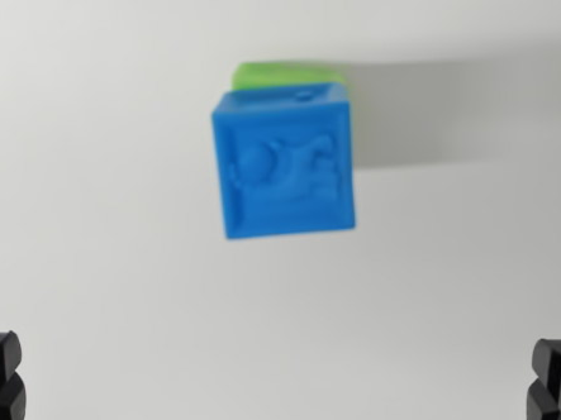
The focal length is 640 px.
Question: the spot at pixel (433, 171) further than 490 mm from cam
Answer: no

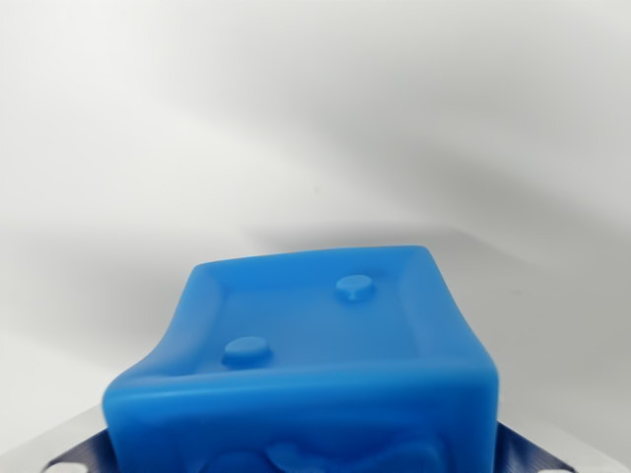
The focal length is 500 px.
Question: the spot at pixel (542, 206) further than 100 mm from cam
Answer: yes

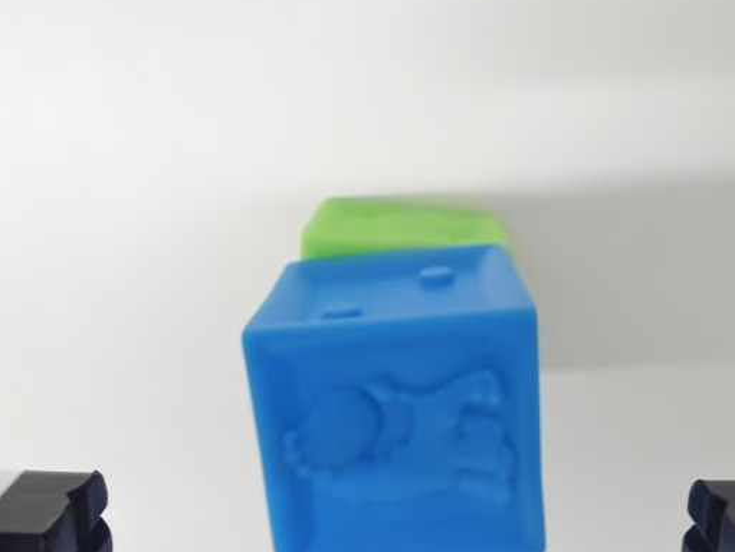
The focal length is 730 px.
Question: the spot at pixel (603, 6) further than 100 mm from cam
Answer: yes

